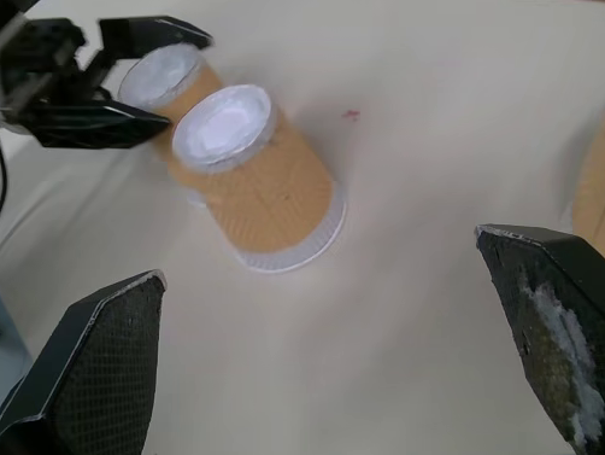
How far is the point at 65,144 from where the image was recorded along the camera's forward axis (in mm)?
282

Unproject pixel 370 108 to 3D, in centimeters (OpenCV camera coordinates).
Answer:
(4.4, -7.7, 31.2)

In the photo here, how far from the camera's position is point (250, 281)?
0.261 meters

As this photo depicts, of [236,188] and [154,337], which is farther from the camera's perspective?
[236,188]

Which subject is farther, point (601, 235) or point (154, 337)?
point (601, 235)

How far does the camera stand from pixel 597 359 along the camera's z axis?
65 millimetres

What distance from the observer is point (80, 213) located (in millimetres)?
334

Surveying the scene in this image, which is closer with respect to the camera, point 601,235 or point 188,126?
point 601,235

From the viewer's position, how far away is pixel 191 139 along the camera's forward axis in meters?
0.224

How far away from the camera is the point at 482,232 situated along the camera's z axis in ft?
0.342

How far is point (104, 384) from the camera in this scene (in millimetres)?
70

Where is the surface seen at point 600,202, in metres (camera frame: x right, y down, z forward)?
(0.107, -0.009, 0.175)

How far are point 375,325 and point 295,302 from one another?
0.143 ft

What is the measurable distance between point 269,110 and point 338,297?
0.321ft

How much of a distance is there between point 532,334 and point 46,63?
0.945 ft

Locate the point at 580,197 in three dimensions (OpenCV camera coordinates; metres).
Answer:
(0.107, -0.012, 0.188)

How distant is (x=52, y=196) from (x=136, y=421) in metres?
0.324

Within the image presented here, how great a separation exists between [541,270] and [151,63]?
253 millimetres

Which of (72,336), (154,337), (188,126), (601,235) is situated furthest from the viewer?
(188,126)

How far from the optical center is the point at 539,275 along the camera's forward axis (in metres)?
0.078

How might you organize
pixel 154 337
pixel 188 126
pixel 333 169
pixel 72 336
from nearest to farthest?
pixel 72 336 → pixel 154 337 → pixel 188 126 → pixel 333 169

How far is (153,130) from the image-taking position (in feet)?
0.861

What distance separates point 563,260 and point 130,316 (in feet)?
0.235
